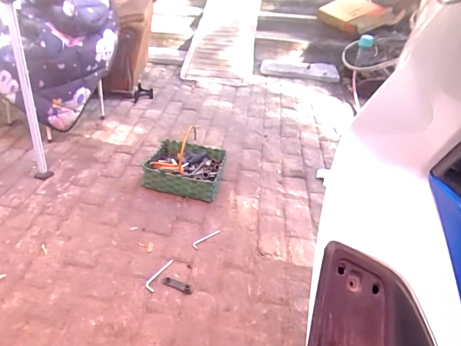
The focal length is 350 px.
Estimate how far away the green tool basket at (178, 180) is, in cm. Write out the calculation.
Edge pixels: (143, 164), (220, 181)
Actual size ~ 35.1 cm
Size in the image = sqrt((220 - 143)**2 + (181 - 164)**2) = 79 px
Distance = focal length * actual size / size in the image = 350 * 35.1 / 79 = 155.5 cm
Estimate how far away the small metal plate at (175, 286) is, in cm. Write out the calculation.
Edge pixels: (163, 279), (192, 291)
Actual size ~ 9.7 cm
Size in the image = sqrt((192 - 163)**2 + (291 - 279)**2) = 31 px
Distance = focal length * actual size / size in the image = 350 * 9.7 / 31 = 109.5 cm
